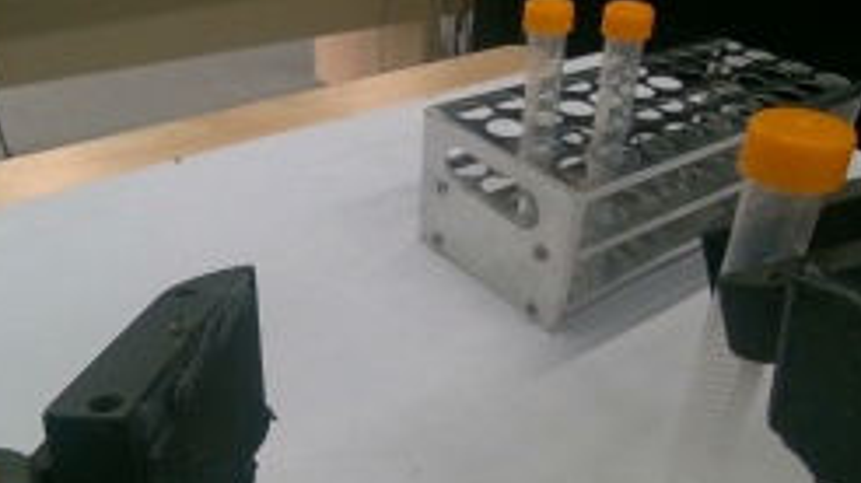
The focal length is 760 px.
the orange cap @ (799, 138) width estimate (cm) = 2
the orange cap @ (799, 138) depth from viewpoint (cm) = 15
